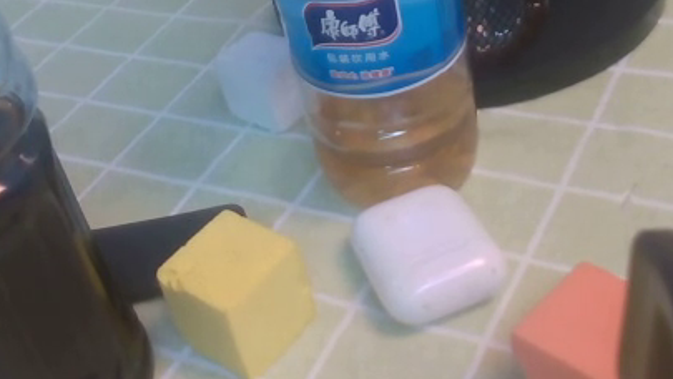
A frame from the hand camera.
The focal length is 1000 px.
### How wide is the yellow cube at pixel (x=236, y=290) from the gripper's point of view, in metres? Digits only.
0.057

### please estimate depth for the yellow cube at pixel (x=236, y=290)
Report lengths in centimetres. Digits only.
36.7

